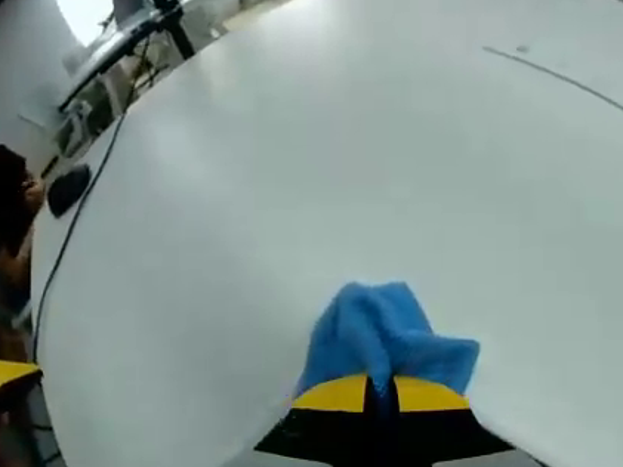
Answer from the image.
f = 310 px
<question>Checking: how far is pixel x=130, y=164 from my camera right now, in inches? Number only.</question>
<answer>12.9</answer>
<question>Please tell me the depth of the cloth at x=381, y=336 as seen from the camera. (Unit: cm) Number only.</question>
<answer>11.6</answer>
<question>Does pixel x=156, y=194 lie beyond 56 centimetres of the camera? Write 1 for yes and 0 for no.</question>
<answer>0</answer>
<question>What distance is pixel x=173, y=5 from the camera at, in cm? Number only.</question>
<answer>57.3</answer>
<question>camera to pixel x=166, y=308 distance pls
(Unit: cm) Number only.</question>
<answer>19.8</answer>
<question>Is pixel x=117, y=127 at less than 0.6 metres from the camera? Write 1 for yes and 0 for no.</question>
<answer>1</answer>
